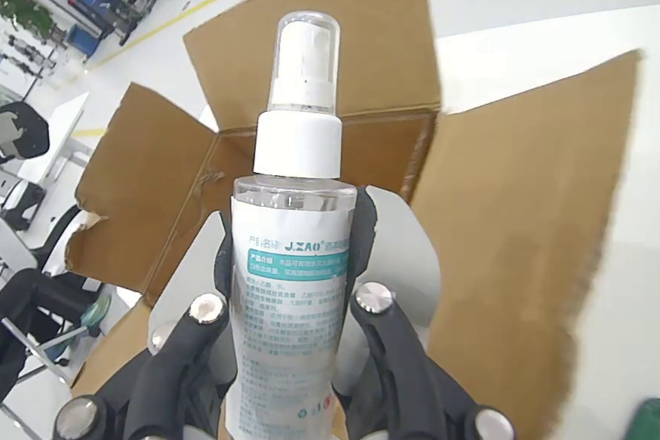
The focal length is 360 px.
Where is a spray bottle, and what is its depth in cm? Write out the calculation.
Position in the image: (292, 210)
Opposite edges: (231, 229), (349, 241)
Apparent span = √((349 − 231)² + (241 − 229)²) = 119 px
Real span ≈ 3.5 cm
Depth = focal length × real span / apparent span = 360 × 3.5 / 119 = 10.6 cm
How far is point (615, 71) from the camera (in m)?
0.144
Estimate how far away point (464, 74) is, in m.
0.446
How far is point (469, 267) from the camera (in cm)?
17.8
